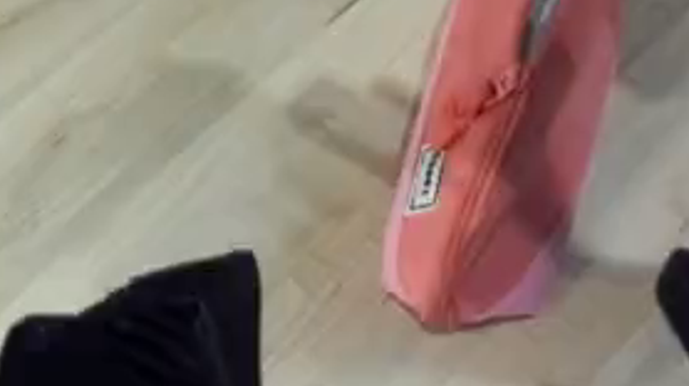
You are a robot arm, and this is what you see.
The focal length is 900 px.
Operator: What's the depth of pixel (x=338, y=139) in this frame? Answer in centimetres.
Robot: 48.0 cm.
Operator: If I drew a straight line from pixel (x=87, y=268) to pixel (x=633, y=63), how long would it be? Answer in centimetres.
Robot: 30.5 cm.
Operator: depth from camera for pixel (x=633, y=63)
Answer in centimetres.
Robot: 49.3 cm.
